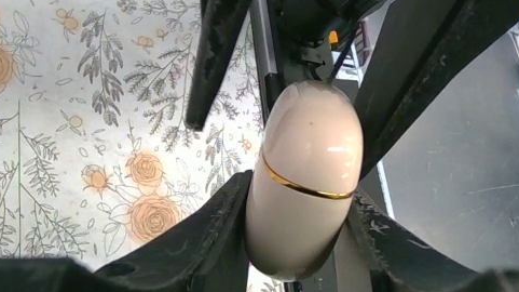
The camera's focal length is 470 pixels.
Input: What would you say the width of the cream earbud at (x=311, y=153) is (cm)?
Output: 2.2 cm
